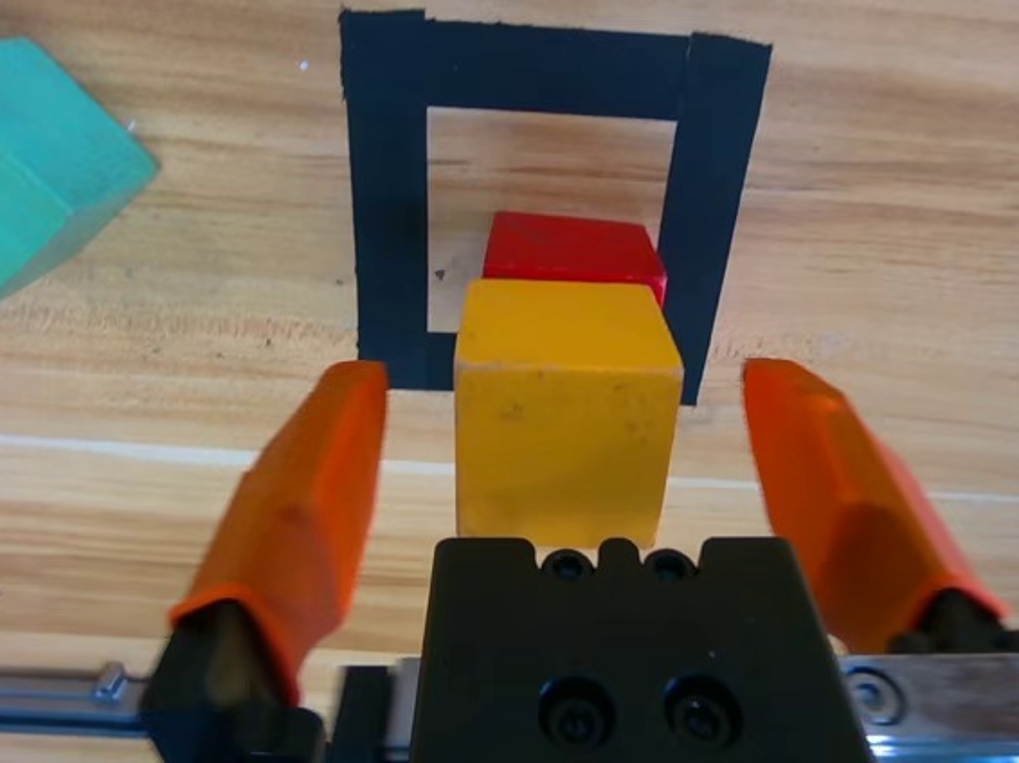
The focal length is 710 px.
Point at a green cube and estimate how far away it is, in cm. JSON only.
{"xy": [53, 168], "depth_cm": 14.7}
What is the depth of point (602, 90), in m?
0.172
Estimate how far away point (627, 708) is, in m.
0.064
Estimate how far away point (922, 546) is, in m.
0.097
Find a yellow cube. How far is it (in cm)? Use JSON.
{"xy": [568, 368], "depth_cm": 11.9}
